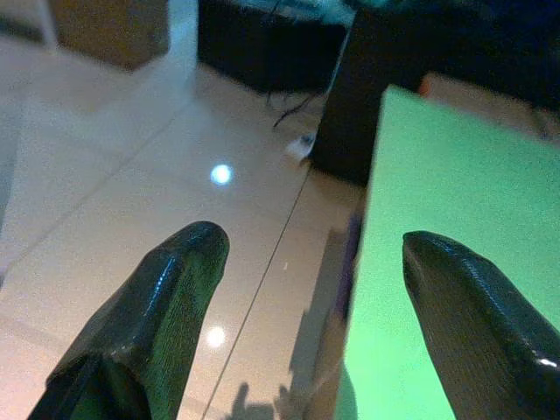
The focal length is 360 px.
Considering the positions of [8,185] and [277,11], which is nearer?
[8,185]

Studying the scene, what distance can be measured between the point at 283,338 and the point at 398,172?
555 millimetres

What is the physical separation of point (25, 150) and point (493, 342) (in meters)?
1.19

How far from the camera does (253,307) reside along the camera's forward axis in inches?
32.41

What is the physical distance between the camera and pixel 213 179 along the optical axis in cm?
103.6

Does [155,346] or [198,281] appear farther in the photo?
[198,281]

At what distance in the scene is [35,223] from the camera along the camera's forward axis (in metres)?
0.84

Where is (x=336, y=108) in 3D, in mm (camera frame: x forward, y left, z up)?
(951, -147, 276)

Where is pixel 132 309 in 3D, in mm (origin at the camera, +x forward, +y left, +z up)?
(63, 26, -18)

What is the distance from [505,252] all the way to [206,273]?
0.32 m

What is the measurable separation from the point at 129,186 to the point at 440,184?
826 millimetres

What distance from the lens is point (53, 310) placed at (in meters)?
0.73

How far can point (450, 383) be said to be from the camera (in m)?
0.08

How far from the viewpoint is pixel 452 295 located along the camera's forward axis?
0.08 meters

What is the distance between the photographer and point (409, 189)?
348mm

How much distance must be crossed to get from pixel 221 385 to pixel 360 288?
22.40 inches

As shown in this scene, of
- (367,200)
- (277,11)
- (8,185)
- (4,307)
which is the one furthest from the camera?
(277,11)

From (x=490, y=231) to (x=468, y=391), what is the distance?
0.31 meters

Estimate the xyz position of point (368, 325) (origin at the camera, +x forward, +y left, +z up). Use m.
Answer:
(0.238, -0.059, -0.077)

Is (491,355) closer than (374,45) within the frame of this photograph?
Yes

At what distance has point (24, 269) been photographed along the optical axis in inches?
30.31

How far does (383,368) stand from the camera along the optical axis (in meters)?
0.22

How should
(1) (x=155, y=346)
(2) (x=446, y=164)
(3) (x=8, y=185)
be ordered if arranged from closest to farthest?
(1) (x=155, y=346) < (2) (x=446, y=164) < (3) (x=8, y=185)
